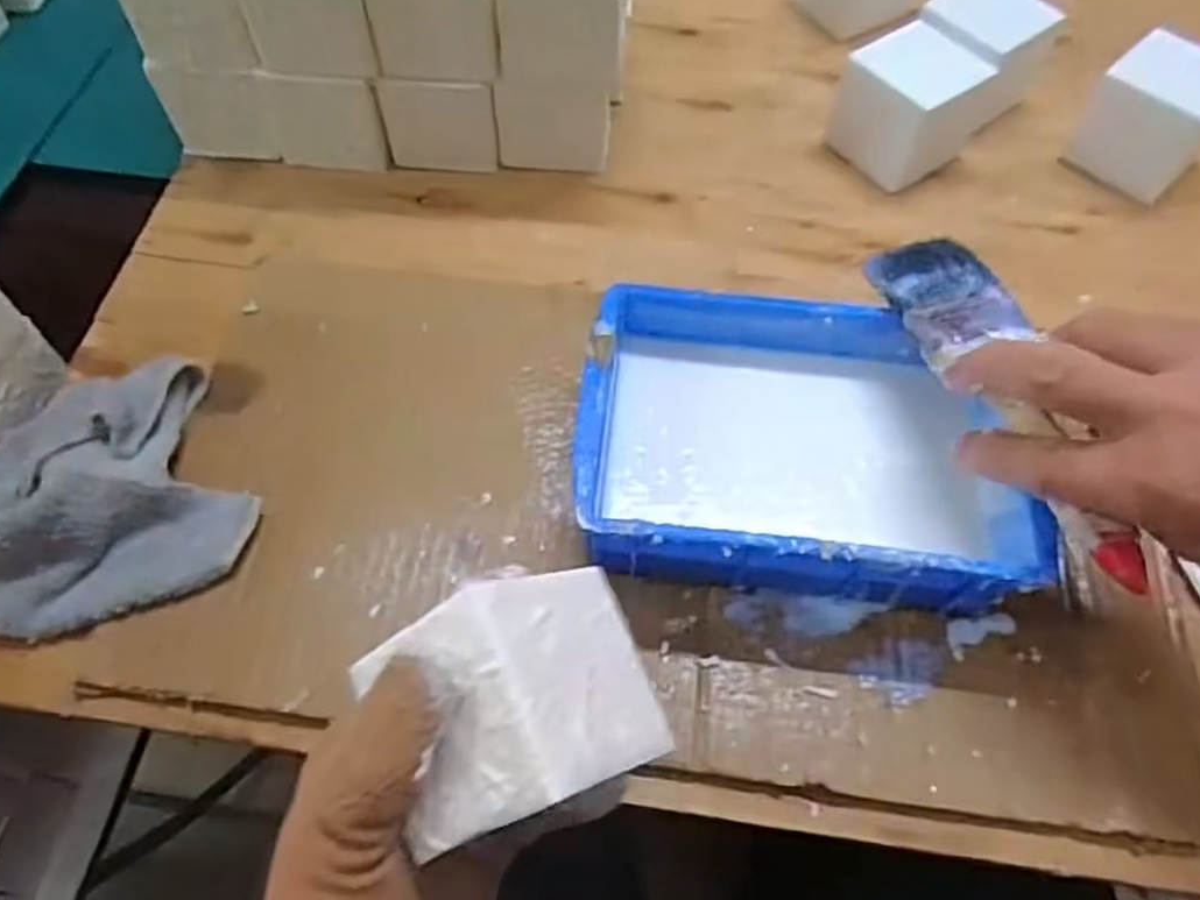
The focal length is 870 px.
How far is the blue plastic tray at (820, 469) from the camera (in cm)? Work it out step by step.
Edges: (573, 463), (1057, 522)
Physical size ≈ 23.3 cm
Size in pixels = √((1057 - 573)² + (522 - 463)²) = 488 px
Depth = focal length · physical size / size in pixels = 870 · 23.3 / 488 = 41.5 cm
